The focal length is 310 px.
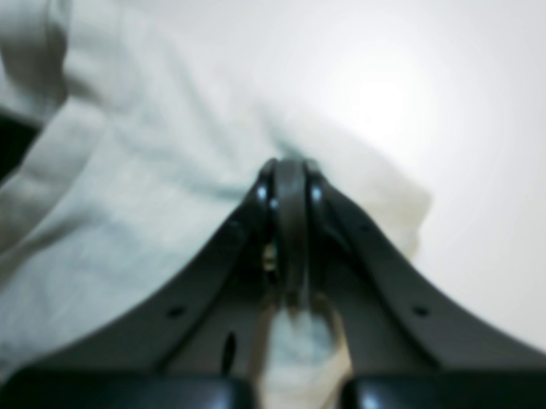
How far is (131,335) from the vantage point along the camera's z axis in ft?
0.174

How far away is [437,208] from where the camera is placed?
130 millimetres

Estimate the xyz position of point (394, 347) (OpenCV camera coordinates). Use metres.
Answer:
(0.023, 0.027, 0.056)

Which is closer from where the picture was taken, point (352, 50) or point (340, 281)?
point (340, 281)

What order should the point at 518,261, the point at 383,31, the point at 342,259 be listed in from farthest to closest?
1. the point at 383,31
2. the point at 518,261
3. the point at 342,259

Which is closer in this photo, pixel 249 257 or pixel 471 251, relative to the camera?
pixel 249 257

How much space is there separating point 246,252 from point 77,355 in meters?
0.041

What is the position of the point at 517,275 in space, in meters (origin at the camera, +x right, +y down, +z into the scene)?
(0.098, 0.029, 0.117)

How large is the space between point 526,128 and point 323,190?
4.04 inches

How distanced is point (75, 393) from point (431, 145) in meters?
0.145

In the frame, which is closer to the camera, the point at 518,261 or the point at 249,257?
the point at 249,257

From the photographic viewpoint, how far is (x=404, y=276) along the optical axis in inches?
2.54

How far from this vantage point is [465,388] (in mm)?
34

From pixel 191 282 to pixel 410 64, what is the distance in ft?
0.471

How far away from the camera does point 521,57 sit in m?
0.133

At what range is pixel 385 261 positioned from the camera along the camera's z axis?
0.069m

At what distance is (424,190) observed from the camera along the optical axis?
0.437 ft

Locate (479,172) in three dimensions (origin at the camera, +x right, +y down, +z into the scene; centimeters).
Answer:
(9.0, -1.4, 12.8)

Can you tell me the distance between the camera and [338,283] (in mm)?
87

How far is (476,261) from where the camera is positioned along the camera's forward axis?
0.122 m

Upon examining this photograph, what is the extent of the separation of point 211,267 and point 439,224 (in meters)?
0.104

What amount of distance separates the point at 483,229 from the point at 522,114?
5.5cm

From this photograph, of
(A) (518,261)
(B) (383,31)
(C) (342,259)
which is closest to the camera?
(C) (342,259)
